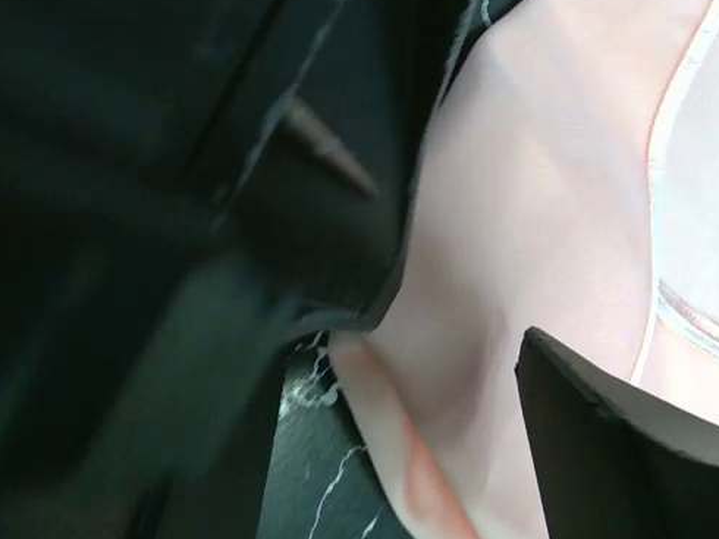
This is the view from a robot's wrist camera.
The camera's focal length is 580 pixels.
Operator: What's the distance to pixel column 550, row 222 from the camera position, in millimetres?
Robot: ~186 mm
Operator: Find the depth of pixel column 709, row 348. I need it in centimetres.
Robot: ~24.0 cm
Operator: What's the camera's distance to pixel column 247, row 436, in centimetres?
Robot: ~11.9 cm
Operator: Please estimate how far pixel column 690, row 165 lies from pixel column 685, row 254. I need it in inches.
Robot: ~1.4 in
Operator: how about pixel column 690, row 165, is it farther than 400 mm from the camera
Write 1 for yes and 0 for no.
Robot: 0
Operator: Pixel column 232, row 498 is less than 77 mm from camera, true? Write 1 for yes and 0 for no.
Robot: 0
